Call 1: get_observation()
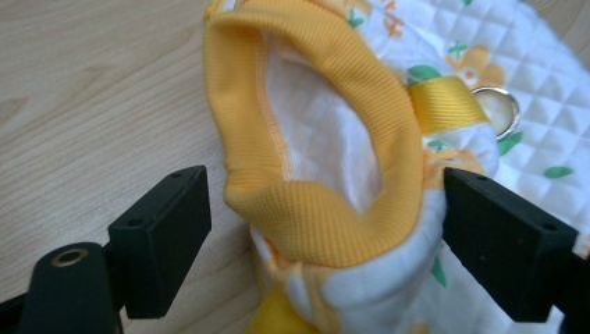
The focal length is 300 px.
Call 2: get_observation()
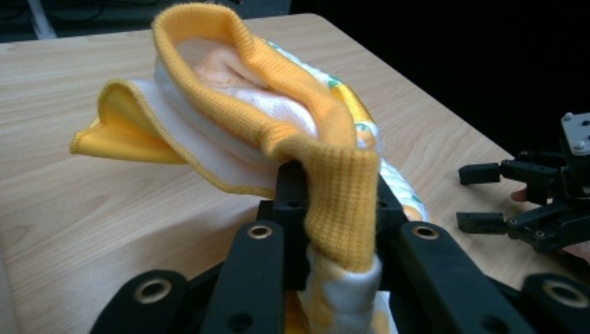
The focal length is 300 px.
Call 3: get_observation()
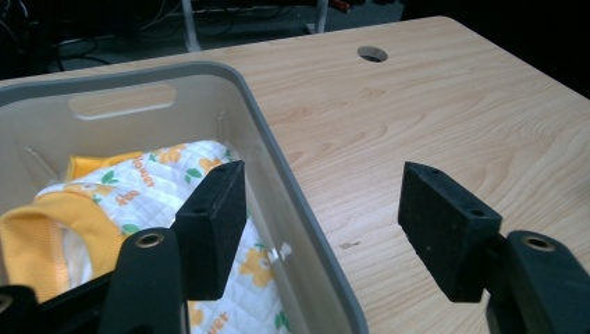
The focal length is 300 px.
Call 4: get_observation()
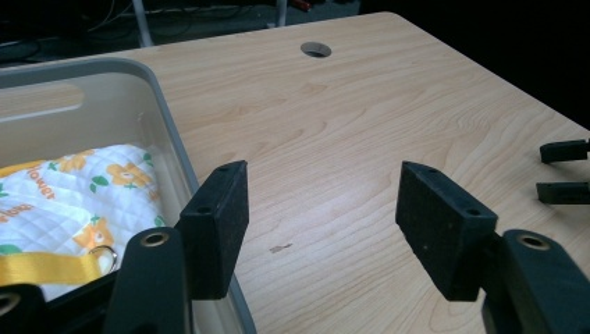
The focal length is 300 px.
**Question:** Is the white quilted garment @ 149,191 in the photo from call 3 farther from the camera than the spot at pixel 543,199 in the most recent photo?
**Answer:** no

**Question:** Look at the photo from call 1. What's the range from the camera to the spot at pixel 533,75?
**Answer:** 12.6 centimetres

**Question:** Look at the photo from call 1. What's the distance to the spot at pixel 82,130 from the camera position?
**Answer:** 13.2 centimetres

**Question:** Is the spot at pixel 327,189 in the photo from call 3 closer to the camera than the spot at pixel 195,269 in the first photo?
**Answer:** no

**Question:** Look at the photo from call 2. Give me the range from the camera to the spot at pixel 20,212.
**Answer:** 21.2 centimetres

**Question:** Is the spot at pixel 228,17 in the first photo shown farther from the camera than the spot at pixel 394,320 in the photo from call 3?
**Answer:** no

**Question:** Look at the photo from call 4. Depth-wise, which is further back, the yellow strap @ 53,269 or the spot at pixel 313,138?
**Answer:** the spot at pixel 313,138

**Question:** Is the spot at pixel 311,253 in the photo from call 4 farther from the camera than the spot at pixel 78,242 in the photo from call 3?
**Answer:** yes

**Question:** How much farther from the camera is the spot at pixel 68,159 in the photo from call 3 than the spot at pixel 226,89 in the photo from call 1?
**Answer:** 14.8 centimetres

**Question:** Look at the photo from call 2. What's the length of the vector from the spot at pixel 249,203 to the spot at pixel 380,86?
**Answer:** 29.9 centimetres

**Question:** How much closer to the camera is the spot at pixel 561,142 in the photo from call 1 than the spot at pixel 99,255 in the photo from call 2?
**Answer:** 8.8 centimetres

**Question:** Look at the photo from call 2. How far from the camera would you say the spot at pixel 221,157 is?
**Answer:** 12.6 centimetres

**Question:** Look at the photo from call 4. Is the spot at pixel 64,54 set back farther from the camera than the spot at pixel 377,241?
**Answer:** yes

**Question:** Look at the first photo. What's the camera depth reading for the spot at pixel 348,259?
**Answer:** 8.1 centimetres

